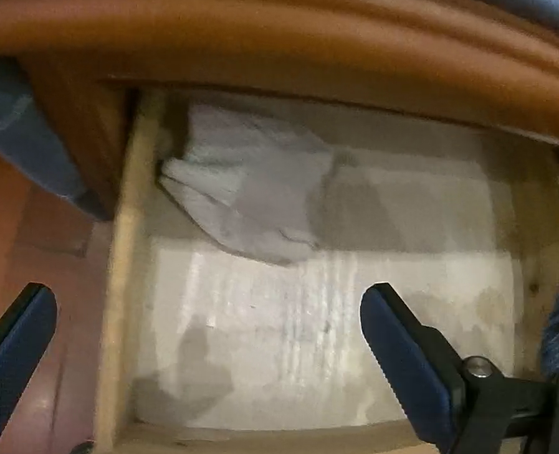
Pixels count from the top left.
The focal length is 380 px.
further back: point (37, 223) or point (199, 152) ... point (37, 223)
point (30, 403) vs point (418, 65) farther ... point (30, 403)
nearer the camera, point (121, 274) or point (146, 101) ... point (121, 274)
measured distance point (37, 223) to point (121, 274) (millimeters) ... 412
